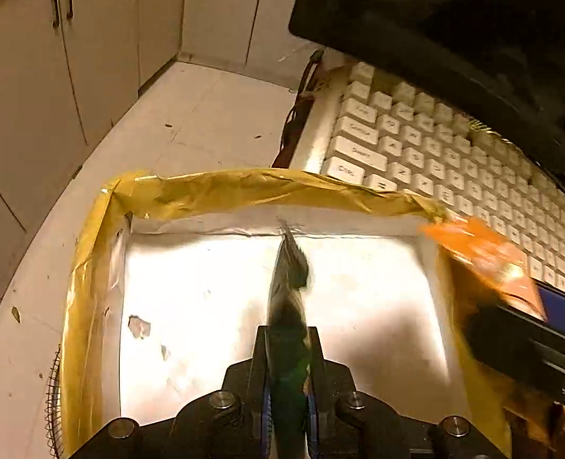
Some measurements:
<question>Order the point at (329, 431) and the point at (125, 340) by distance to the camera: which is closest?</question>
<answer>the point at (329, 431)</answer>
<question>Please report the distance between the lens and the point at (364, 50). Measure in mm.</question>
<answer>233 millimeters</answer>
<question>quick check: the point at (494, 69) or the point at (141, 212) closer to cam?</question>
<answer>the point at (141, 212)</answer>
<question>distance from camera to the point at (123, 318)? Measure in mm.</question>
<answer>137 millimeters</answer>
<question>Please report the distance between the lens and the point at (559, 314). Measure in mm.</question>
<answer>91 millimeters</answer>
